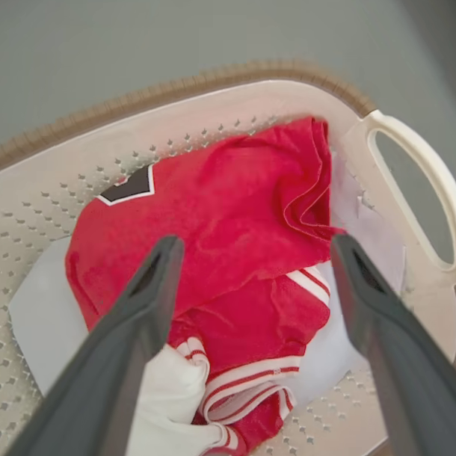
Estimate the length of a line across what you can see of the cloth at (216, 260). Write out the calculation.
Physical size ≈ 20.1 cm
Opposite edges: (182, 155), (274, 434)
Apparent size = sqrt((274 - 182)^2 + (434 - 155)^2) = 294 px
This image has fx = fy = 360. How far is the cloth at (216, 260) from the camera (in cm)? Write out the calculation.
Distance = focal length * physical size / apparent size = 360 * 20.1 / 294 = 24.6 cm
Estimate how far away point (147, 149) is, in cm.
24.0
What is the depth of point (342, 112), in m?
0.23
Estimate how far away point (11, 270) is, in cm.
24.9
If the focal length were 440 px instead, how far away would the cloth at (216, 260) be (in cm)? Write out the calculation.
Distance = focal length * physical size / apparent size = 440 * 20.1 / 294 = 30.1 cm
